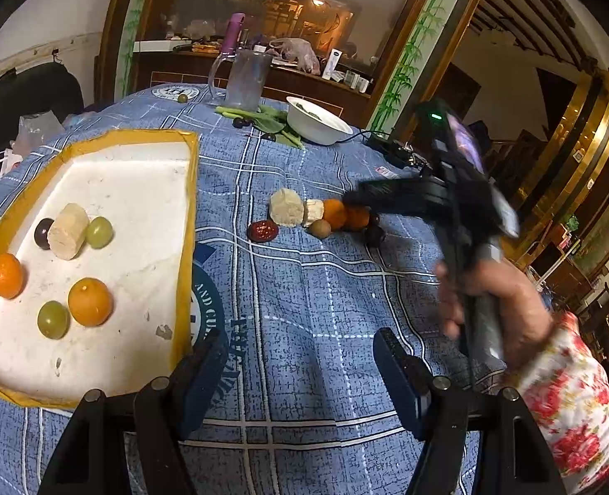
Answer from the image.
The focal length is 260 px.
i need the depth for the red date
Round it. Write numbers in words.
twenty-three centimetres
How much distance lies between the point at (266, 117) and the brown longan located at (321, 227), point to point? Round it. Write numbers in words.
thirty-three centimetres
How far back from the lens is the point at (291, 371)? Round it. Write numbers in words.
fifteen centimetres
